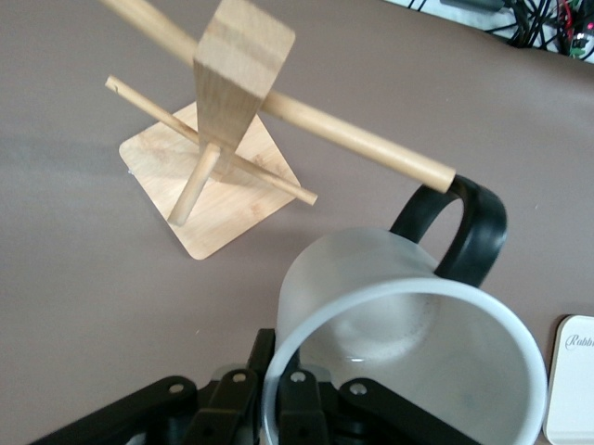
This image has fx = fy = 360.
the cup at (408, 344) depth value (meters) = 0.191
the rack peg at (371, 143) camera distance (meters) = 0.140
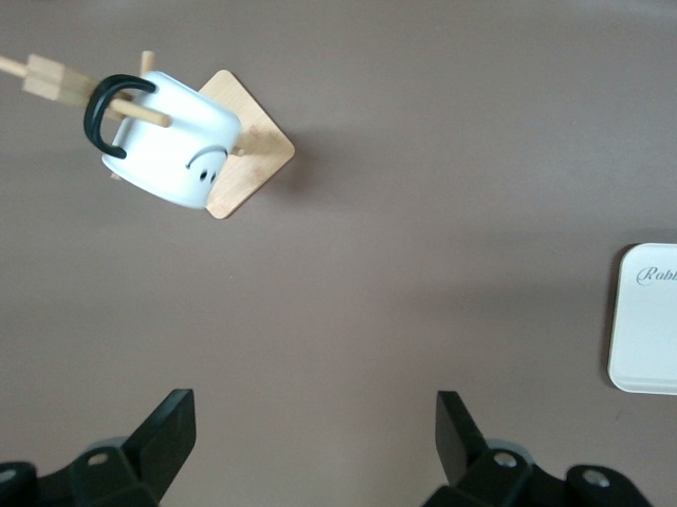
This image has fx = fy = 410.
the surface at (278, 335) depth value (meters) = 0.643
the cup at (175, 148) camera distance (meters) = 0.321
